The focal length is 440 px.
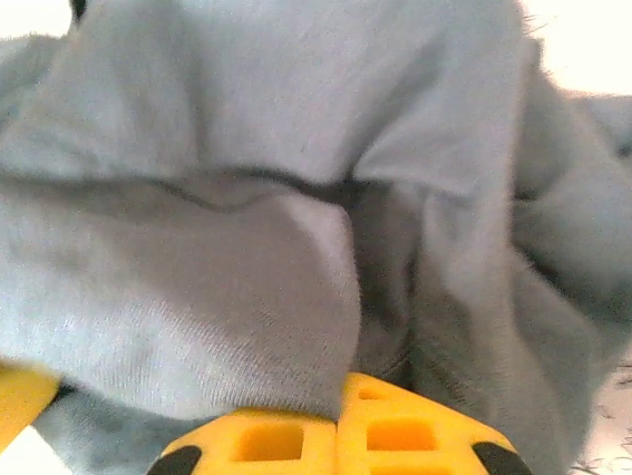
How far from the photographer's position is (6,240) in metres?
0.096

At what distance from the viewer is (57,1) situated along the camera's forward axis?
12.03 inches

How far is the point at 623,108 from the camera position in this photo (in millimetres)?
161

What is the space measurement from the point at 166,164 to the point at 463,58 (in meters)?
0.097

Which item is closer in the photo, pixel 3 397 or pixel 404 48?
pixel 3 397

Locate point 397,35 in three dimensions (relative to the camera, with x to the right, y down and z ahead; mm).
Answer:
(26, -65, 136)

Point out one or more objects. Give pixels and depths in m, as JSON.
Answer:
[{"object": "t-shirt", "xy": [194, 297], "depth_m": 0.086}]

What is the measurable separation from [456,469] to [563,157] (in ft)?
0.367

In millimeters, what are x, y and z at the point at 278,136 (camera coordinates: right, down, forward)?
(-13, -34, 147)

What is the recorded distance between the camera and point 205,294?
88mm

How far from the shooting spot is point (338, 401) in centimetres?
7.5

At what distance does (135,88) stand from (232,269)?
7.2cm

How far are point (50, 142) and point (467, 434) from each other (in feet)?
0.406

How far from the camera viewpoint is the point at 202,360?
3.05 inches

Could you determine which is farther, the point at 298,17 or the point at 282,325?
the point at 298,17

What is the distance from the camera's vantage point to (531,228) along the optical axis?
0.135 meters

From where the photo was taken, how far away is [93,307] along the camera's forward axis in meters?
0.086

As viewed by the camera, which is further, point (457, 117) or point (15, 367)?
point (457, 117)
